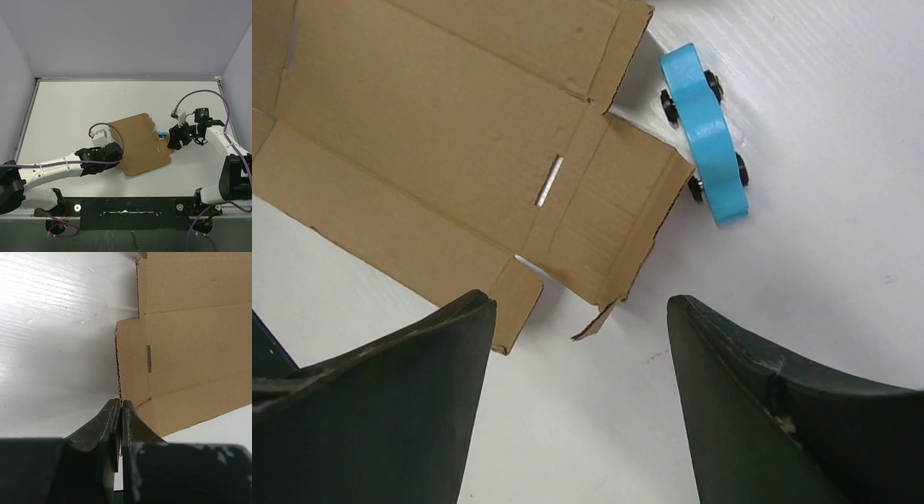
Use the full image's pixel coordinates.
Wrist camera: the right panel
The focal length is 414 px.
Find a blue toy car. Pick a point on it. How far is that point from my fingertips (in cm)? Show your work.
Where the fingertips would meet: pixel (577, 300), depth ≈ 14.9 cm
Blue toy car: pixel (707, 131), depth ≈ 15.7 cm
Ahead = object depth - fingertip depth = 15.7 - 14.9 = 0.8 cm
Right of the fingertips ≈ 4.9 cm
Down from the fingertips ≈ -6.3 cm
Straight-line distance = √(ahead² + right² + down²) = √(0.8² + 4.9² + (-6.3)²) = 8.0 cm
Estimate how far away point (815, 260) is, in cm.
19.1
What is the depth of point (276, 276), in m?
0.286
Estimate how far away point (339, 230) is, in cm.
25.5
